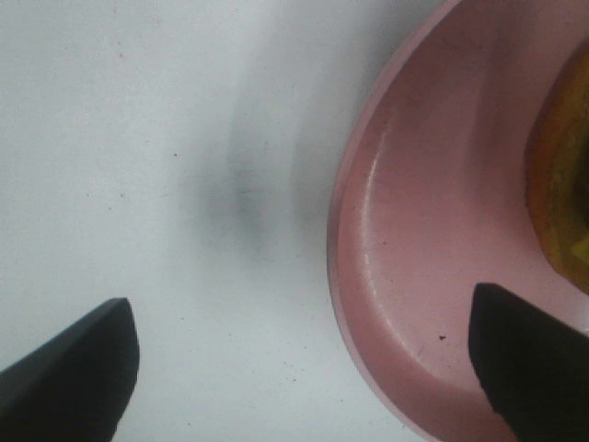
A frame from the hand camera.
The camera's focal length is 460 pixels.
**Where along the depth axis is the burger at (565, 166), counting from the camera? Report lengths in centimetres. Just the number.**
15

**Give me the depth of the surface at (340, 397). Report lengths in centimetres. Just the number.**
20

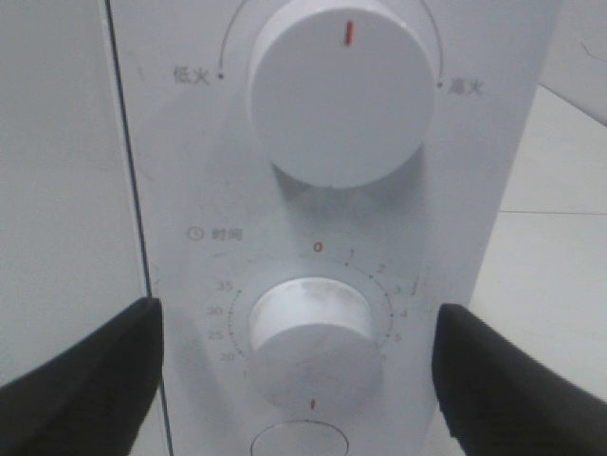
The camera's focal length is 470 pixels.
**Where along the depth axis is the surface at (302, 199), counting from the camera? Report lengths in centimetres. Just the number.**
12

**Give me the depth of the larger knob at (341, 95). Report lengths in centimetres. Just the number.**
9

